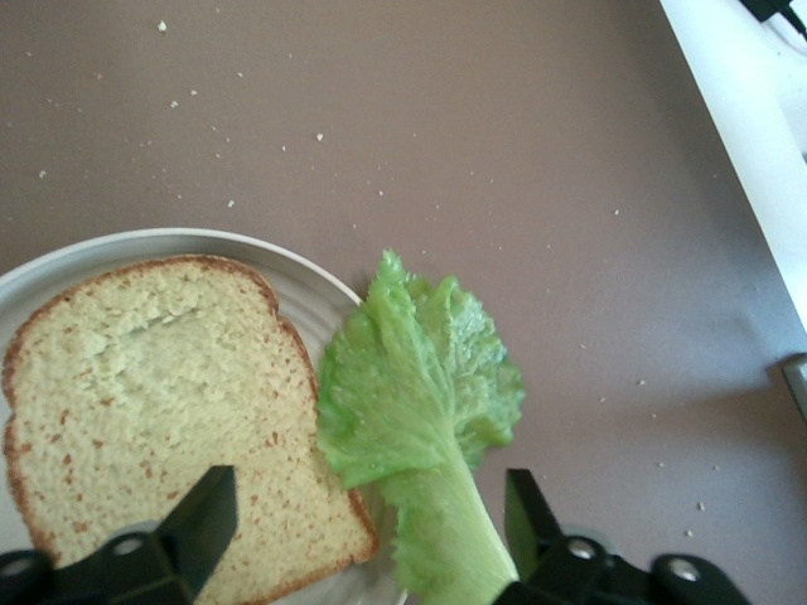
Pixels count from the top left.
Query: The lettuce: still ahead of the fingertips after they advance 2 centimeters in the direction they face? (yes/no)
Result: Yes
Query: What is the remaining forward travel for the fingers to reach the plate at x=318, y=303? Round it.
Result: The gripper's remaining advance to be level with the plate is 6 centimeters.
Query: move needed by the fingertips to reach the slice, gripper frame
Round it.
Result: The move that takes the tool tip to the slice, in its own frame, is 8 centimeters left, 3 centimeters up and 3 centimeters forward.
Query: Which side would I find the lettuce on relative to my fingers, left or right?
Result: The lateral correction needed for the lettuce is to the right.
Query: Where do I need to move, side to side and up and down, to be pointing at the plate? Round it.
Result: The horizontal and vertical correction to target the plate is 3 centimeters left and 5 centimeters up.
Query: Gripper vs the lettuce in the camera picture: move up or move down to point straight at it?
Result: For the fingers to point right at the lettuce, the wrist-cam view says move up.
